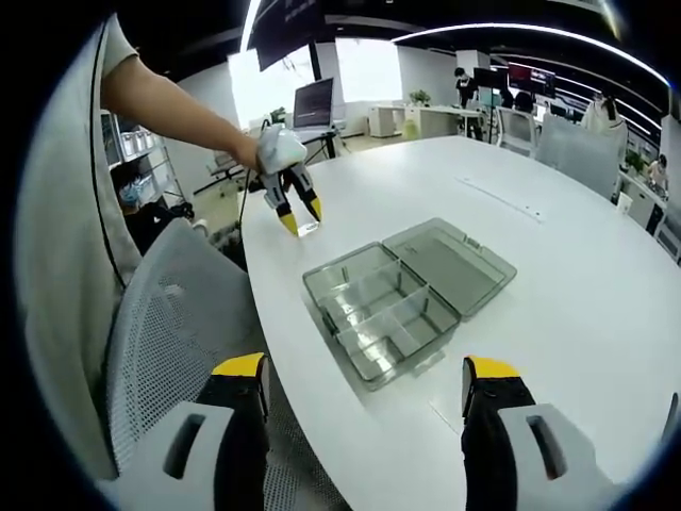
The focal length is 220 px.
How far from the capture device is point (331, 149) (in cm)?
99.5

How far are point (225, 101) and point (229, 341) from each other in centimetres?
440.2

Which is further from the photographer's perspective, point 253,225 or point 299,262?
point 253,225

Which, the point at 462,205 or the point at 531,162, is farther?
the point at 531,162

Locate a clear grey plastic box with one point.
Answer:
[374,316]

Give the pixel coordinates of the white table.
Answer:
(552,244)

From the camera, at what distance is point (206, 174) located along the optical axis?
3.42m

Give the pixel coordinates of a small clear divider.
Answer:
(309, 227)

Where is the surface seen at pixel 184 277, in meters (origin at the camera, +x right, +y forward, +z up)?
(-0.249, 0.253, -0.026)

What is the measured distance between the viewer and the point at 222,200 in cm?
296.8

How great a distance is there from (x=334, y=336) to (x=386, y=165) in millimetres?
644

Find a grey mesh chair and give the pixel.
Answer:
(176, 309)

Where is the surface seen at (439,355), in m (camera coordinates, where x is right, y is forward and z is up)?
(0.092, 0.223, -0.107)

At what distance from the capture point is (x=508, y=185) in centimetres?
52.9

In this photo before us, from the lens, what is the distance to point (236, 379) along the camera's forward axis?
0.08m

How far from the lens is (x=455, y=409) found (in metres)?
0.17

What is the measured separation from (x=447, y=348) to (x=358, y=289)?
0.417 feet

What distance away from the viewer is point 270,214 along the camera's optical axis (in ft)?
1.76

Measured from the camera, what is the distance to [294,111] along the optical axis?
948mm

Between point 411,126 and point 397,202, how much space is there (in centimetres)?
396.5

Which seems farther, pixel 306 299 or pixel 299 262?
pixel 299 262
